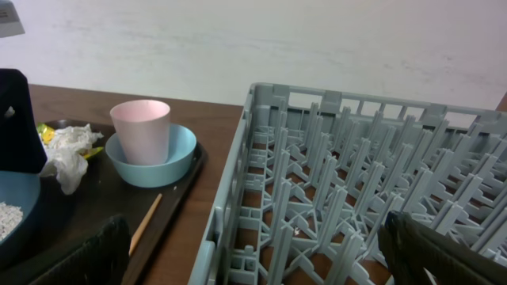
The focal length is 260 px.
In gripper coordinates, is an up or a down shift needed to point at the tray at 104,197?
In the gripper's frame, pointing straight at the tray at 104,197 requires the gripper to move down.
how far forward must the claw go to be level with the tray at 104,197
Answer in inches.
Around 7.4 in to go.
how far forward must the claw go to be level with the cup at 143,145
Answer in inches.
Around 8.9 in to go.
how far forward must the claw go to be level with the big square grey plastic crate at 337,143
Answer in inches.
Around 14.1 in to go.
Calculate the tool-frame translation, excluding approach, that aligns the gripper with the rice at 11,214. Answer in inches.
The in-plane displacement from the gripper axis to the rice at 11,214 amounts to 10.3 in left and 4.6 in down.
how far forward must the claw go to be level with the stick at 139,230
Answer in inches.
Around 5.5 in to go.
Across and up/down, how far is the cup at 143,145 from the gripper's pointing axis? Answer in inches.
In the gripper frame, pointing the fingers straight at the cup at 143,145 calls for a shift of 5.5 in left and 2.8 in down.
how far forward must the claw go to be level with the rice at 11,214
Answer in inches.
Around 5.8 in to go.
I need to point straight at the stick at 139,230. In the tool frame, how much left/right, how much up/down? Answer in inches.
Move the gripper 4.8 in left and 5.2 in down.
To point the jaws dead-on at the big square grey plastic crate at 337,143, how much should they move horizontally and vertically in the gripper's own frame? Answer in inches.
Go 6.1 in right and 5.1 in down.
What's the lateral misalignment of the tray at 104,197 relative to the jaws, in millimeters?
Maybe 183 mm left.
